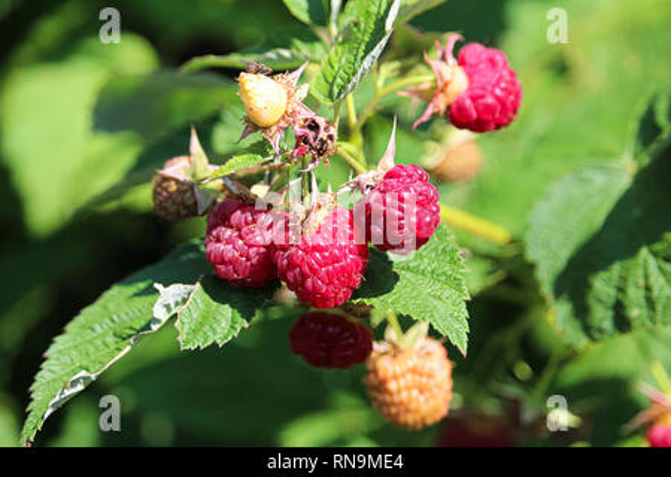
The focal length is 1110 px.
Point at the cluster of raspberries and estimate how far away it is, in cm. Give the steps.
Position in the image: (325, 242)
Opposite edges: (212, 263), (439, 212)
Span in the image = sqrt((439 - 212)**2 + (263 - 212)**2) = 233 px
Actual span ~ 4.3 cm
Depth = focal length * actual span / span in the image = 1110 * 4.3 / 233 = 20.5 cm
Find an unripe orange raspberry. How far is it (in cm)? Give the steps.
Position in the image: (410, 383)
Opposite edges: (376, 346), (443, 416)
Span in the image = sqrt((443 - 376)**2 + (416 - 346)**2) = 97 px
Actual span ~ 2.1 cm
Depth = focal length * actual span / span in the image = 1110 * 2.1 / 97 = 24.0 cm
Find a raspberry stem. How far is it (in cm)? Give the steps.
Position in the image: (386, 93)
Opposite edges: (352, 130), (433, 75)
Span in the image = sqrt((433 - 352)**2 + (130 - 75)**2) = 98 px
Actual span ~ 2.0 cm
Depth = focal length * actual span / span in the image = 1110 * 2.0 / 98 = 22.7 cm
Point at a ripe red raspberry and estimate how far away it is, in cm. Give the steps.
Position in the image: (324, 261)
Opposite edges: (300, 298), (351, 210)
Span in the image = sqrt((351 - 300)**2 + (298 - 210)**2) = 102 px
Actual span ~ 1.9 cm
Depth = focal length * actual span / span in the image = 1110 * 1.9 / 102 = 20.7 cm
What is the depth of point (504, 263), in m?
0.286
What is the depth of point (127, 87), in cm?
32.1
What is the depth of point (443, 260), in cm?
21.9
